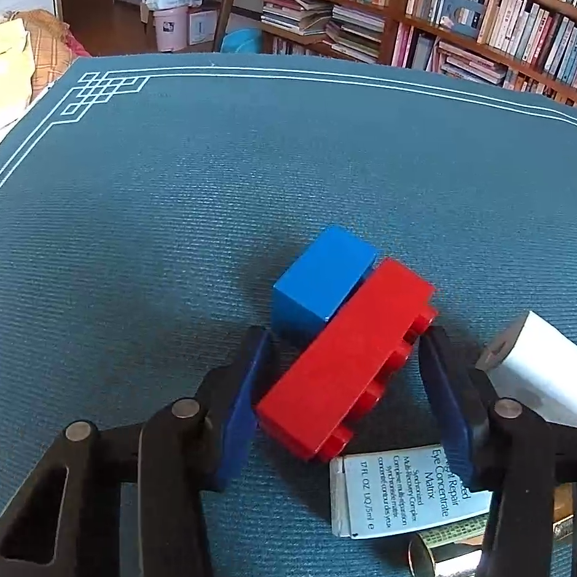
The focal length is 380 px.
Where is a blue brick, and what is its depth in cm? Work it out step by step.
Position in the image: (323, 276)
Edges: (293, 263), (341, 304)
Size in the image = √((341 - 293)² + (304 - 263)²) = 63 px
Physical size ≈ 1.9 cm
Depth = focal length · physical size / size in the image = 380 · 1.9 / 63 = 11.5 cm
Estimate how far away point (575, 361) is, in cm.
9.8
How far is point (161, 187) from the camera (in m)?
0.175
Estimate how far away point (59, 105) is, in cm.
21.9
